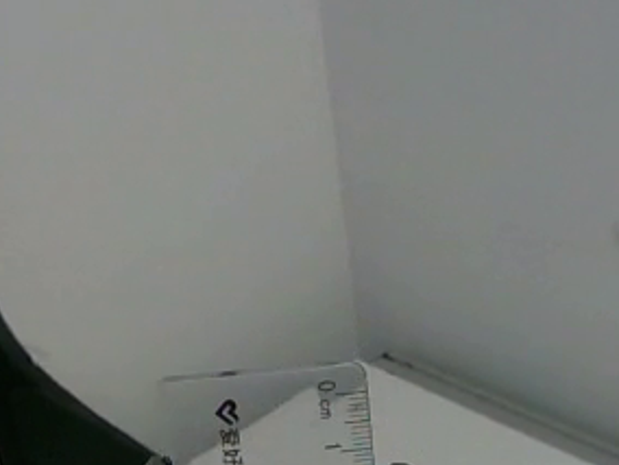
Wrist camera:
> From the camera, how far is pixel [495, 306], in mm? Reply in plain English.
Relative to the camera, pixel [495, 306] sits at a depth of 951 mm.
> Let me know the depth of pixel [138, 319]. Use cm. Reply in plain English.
Pixel [138, 319] sits 92.7 cm from the camera.
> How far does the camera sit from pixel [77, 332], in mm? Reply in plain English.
From the lens, pixel [77, 332] is about 881 mm away.
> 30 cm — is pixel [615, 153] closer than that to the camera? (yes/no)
No.
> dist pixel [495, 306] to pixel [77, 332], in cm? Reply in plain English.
The distance separating pixel [495, 306] and pixel [77, 332] is roughly 45.3 cm.
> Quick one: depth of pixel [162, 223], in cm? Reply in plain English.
Along the camera's viewing axis, pixel [162, 223] is 92.3 cm out.
